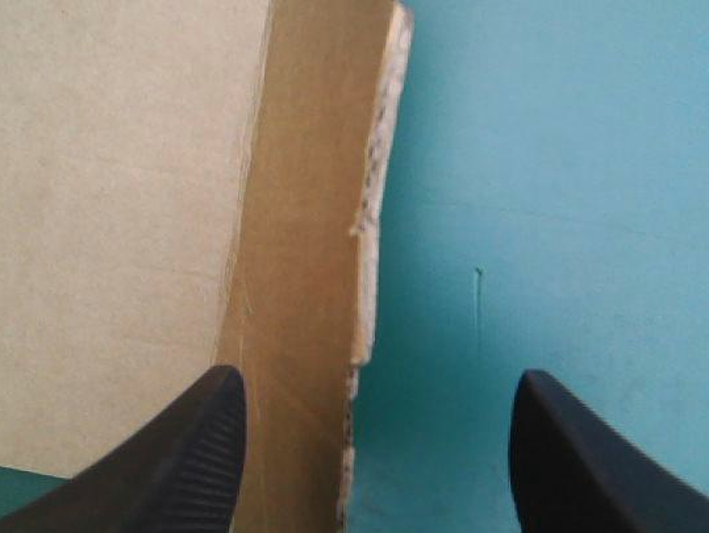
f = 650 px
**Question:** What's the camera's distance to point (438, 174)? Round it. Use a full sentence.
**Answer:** Judging by eye, point (438, 174) is 0.19 meters from the camera.

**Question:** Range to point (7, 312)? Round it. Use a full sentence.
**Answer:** Seen from the camera, point (7, 312) lies at a depth of 0.21 meters.

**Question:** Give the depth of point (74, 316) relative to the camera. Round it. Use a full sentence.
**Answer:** Seen from the camera, point (74, 316) lies at a depth of 0.20 meters.

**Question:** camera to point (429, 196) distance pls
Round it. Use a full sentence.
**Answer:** The z-distance from the camera to point (429, 196) is 0.19 meters.

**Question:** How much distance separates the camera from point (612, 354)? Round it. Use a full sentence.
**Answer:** Point (612, 354) has a depth from the camera of 0.19 meters.

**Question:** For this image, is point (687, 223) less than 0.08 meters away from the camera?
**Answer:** No.

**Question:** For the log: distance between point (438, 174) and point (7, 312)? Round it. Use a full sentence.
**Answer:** Going straight from point (438, 174) to point (7, 312) covers 0.14 meters.

